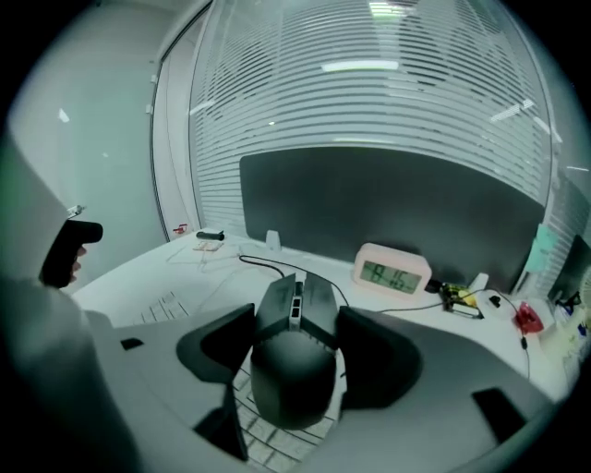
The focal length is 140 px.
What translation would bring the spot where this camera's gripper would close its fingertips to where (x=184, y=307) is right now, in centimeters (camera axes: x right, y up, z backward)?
(-18.9, -7.0, -8.3)

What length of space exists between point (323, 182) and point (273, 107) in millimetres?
276

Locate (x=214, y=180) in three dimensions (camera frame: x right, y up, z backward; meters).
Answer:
(-0.323, 0.223, -0.485)

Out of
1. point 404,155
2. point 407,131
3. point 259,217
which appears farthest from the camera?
point 259,217

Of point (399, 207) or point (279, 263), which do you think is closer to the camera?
point (399, 207)

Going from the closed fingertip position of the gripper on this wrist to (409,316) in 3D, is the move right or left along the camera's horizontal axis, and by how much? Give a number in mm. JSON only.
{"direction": "right", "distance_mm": 197}

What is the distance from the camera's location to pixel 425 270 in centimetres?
18.6

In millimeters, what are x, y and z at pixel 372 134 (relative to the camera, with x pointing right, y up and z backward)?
(165, 222, -240)

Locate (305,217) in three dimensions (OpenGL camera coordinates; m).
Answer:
(0.020, 0.044, -0.316)

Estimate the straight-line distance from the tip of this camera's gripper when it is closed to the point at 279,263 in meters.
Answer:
0.225

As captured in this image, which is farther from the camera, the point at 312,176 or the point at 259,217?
the point at 259,217

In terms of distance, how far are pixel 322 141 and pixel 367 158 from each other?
0.130 m

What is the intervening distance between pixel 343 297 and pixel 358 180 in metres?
0.215

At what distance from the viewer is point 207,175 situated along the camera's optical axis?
49.5 cm

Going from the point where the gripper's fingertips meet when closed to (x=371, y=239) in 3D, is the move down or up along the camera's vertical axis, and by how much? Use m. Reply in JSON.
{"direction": "up", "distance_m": 0.047}

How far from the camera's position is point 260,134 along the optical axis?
346mm

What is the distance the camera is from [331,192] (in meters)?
0.269

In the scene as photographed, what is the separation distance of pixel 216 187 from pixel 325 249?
477 millimetres

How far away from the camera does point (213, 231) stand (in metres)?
0.531

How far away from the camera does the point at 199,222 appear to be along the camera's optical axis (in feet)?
1.951

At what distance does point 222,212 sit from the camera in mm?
521

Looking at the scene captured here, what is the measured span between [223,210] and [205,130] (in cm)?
34.7

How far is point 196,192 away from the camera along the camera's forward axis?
1.791ft

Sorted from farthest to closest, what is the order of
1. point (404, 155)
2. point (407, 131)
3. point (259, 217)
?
point (259, 217) → point (407, 131) → point (404, 155)

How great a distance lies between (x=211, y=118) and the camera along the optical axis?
39.5 cm

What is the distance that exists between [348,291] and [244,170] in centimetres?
38.1

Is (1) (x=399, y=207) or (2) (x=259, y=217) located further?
(2) (x=259, y=217)
